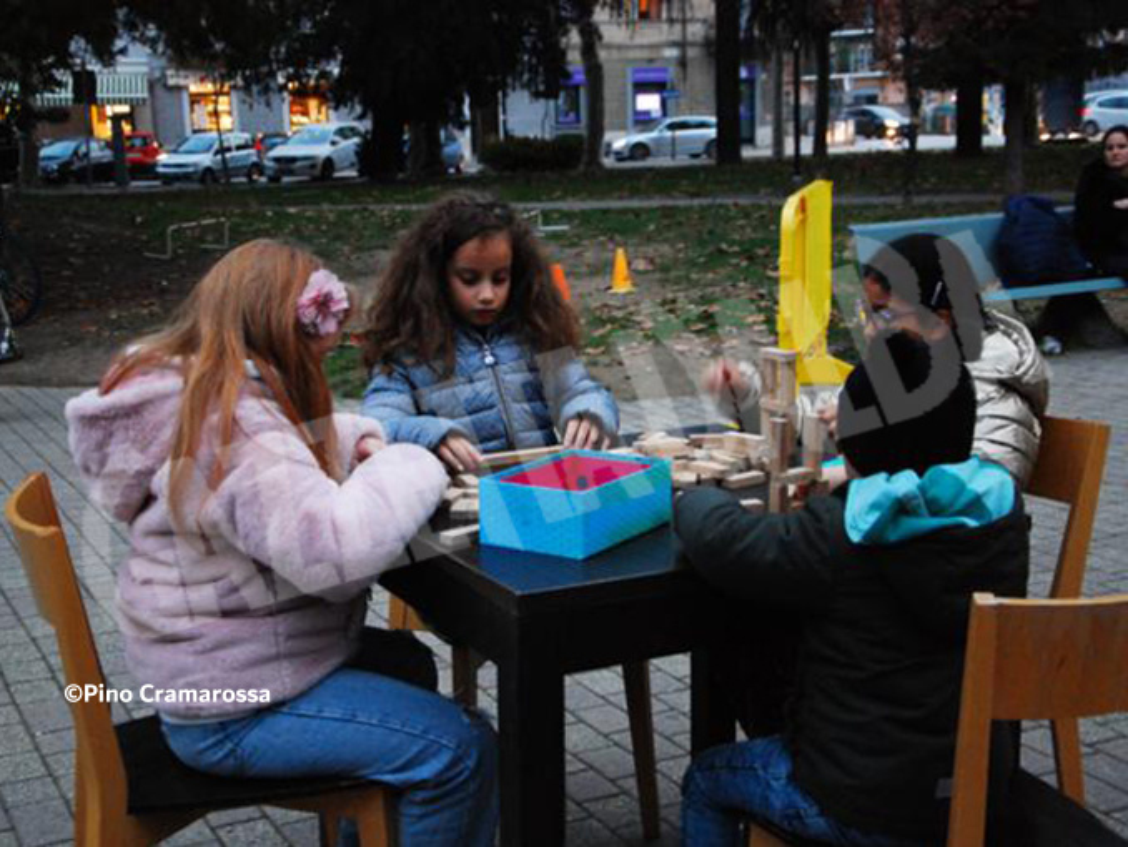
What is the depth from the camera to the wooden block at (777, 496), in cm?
280.1
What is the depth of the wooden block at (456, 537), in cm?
272.0
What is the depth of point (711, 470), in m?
3.01
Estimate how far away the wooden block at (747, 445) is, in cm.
318.6
